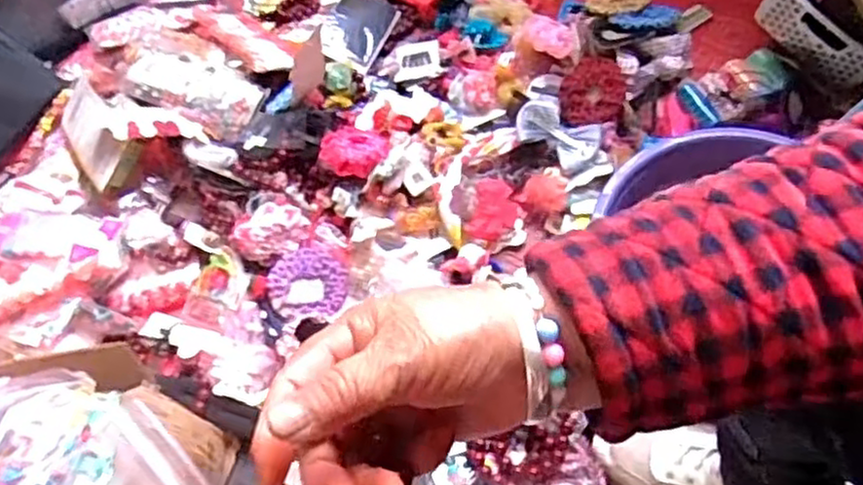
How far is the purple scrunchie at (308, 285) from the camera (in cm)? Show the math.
Opposite edges: (266, 280), (349, 280)
Actual size ≈ 10.5 cm
Size in pixels = 349 − 266 = 83 px
Focal length ≈ 720 px
Depth = focal length × actual size / size in pixels = 720 × 10.5 / 83 = 91.1 cm
